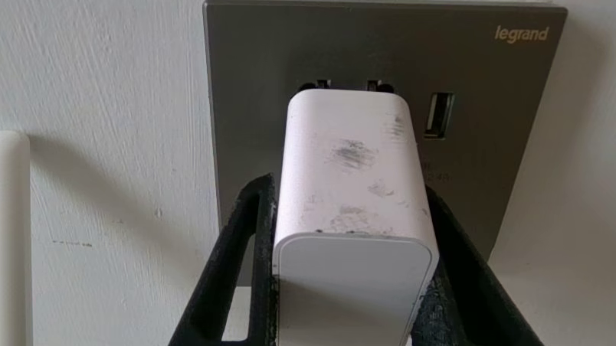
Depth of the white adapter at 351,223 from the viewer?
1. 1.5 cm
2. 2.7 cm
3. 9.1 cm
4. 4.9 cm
3. 9.1 cm
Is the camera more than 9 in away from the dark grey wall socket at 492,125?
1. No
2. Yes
1. No
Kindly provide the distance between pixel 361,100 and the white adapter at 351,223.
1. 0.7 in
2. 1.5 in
2. 1.5 in
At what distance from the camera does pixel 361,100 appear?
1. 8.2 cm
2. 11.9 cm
2. 11.9 cm
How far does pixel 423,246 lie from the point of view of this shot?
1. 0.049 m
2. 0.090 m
2. 0.090 m
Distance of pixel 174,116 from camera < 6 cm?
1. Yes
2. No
2. No
